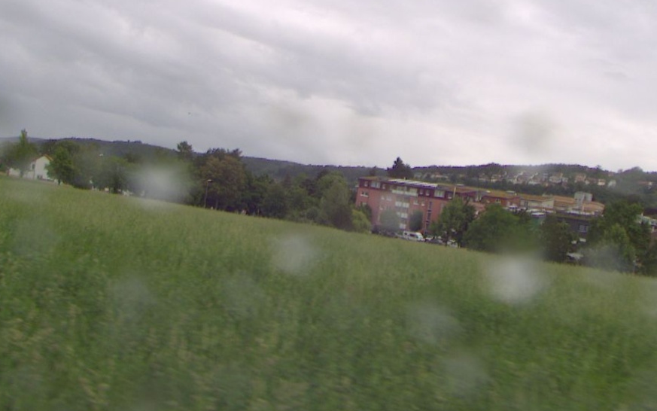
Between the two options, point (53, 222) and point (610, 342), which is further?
point (53, 222)

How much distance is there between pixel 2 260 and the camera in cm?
722

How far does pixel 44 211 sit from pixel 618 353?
1056cm

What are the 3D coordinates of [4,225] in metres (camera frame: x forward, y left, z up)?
(10.78, 4.71, -0.28)

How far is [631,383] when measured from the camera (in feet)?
21.4

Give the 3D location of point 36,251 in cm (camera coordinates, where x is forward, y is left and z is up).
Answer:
(880, 345, -53)

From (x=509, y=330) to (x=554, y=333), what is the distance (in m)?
0.48

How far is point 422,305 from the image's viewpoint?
8891mm

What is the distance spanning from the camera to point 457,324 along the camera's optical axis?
713 cm

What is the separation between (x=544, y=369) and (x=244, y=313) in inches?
101

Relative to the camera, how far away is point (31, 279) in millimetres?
6467

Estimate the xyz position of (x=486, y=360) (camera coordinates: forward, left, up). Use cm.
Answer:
(677, -144, -136)

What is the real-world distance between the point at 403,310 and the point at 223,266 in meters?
2.55

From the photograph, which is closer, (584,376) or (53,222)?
(584,376)

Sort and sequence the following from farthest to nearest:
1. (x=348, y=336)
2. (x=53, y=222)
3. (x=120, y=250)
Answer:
(x=53, y=222)
(x=120, y=250)
(x=348, y=336)

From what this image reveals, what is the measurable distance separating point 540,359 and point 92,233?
302 inches

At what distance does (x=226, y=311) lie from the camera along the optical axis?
6925mm

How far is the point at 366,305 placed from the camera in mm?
8042

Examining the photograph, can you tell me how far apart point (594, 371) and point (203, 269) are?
5035 mm

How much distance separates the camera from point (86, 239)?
1146 centimetres

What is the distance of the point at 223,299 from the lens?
7220 mm

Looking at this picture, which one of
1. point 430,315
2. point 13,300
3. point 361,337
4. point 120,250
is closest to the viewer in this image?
point 13,300

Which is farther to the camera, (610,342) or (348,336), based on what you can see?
(610,342)
